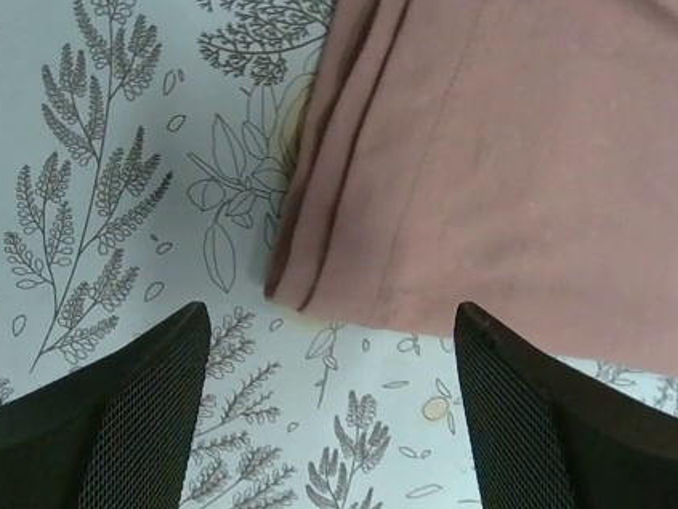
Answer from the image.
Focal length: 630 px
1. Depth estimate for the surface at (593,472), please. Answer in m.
About 0.071 m
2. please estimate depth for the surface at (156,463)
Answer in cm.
About 10.9 cm
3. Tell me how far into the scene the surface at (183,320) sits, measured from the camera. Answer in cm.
About 13.0 cm
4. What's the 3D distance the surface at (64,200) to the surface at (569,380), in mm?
About 128 mm
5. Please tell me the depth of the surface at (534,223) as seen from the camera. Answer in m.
About 0.197 m
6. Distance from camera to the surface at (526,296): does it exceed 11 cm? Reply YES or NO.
YES
